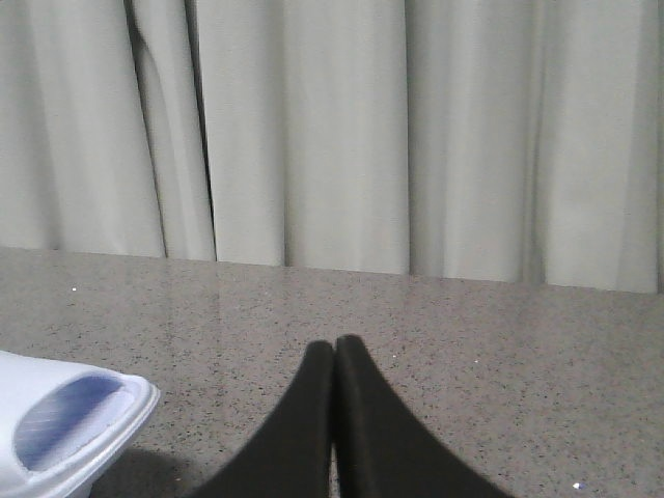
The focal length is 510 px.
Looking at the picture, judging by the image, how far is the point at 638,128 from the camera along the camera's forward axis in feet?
1.836

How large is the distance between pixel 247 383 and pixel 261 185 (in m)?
0.297

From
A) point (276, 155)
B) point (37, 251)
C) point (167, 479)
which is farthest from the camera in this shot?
point (37, 251)

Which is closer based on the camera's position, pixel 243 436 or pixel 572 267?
pixel 243 436

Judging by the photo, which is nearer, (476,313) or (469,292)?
(476,313)

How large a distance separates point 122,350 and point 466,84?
45.4cm

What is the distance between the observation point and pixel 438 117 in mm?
609

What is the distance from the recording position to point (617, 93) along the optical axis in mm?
555

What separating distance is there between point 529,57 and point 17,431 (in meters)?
0.577

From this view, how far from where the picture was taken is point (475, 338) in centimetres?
49.2

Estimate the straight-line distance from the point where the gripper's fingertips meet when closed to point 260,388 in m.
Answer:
0.314

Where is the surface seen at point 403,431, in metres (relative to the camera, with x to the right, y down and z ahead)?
(0.010, 0.029, 0.076)

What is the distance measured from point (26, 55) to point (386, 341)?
61.1cm

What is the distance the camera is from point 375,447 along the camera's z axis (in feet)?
0.234

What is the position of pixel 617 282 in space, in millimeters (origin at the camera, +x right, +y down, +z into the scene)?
(335, 53, 608)

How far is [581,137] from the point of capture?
578 mm

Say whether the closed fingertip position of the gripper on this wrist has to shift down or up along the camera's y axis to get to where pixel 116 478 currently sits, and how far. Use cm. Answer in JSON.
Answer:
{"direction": "down", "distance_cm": 11.8}

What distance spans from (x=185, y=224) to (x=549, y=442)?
0.514m

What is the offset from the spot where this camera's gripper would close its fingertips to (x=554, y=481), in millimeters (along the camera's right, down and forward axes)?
(136, 120, 202)

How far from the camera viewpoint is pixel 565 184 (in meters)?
0.598

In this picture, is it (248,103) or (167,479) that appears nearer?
(167,479)

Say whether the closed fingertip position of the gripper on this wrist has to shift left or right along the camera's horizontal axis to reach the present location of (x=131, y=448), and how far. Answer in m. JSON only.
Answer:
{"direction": "left", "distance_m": 0.139}

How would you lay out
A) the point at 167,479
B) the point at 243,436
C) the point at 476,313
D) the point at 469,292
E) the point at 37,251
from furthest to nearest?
the point at 37,251
the point at 469,292
the point at 476,313
the point at 243,436
the point at 167,479

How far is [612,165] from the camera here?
57.6 centimetres

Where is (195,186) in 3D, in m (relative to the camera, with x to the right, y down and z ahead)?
(-0.184, -0.068, 0.667)

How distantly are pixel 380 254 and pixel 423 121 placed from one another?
0.172m

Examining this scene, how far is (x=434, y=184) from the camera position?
631 mm
